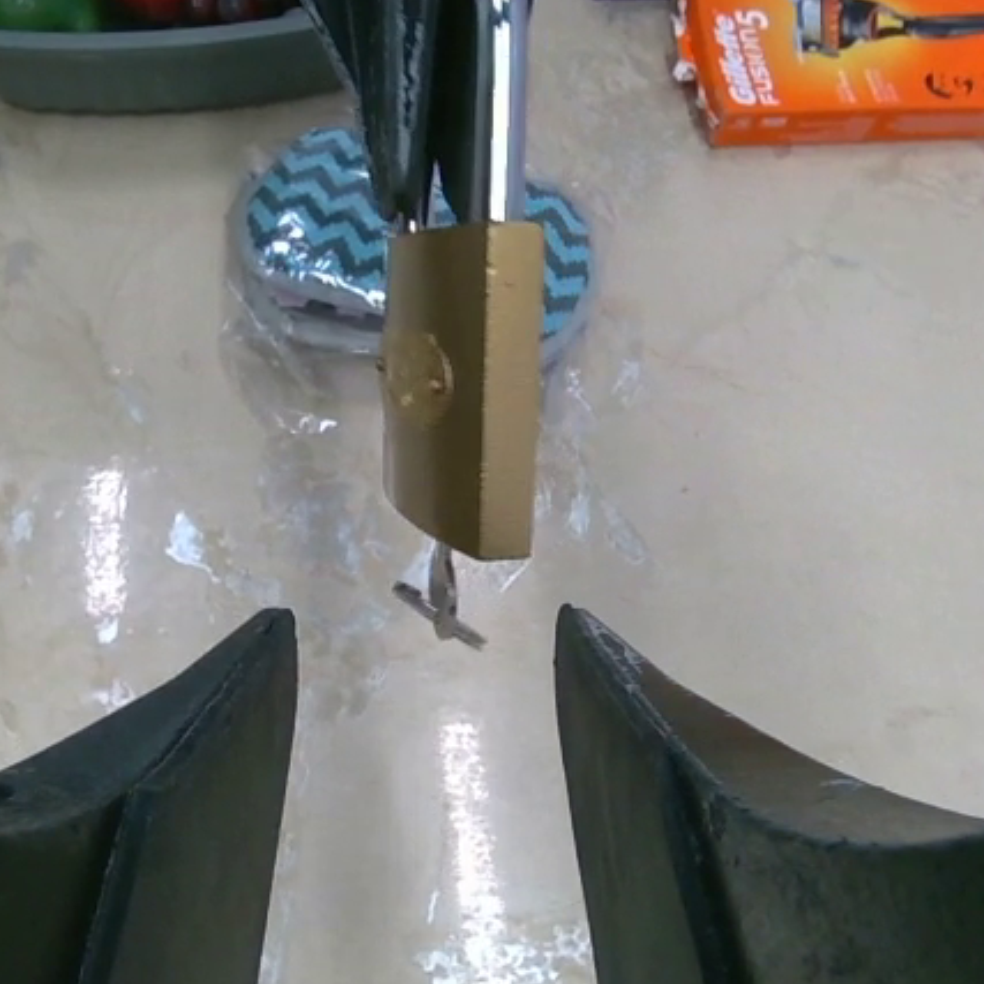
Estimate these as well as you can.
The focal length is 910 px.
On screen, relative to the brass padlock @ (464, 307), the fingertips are lower.
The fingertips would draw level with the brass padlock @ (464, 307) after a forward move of 26 mm.
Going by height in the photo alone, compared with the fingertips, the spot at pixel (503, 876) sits lower.
